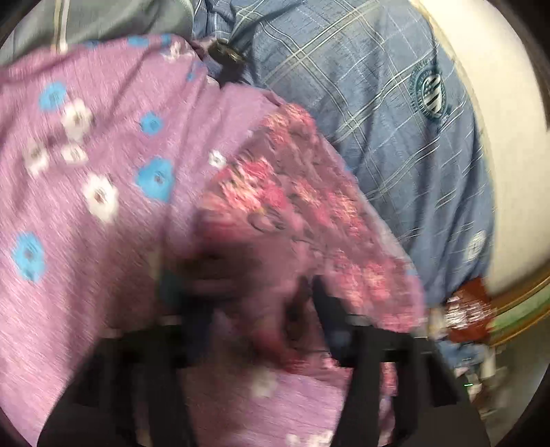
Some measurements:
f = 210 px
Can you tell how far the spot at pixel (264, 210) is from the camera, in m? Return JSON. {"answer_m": 0.136}
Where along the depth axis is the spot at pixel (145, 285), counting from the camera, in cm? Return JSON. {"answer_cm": 8.0}
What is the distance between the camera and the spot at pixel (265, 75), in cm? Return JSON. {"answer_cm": 26.7}
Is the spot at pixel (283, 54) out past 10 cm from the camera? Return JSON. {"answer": true}
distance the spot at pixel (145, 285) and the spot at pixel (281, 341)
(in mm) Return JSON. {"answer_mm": 74}
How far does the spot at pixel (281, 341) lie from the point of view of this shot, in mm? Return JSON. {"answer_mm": 101}
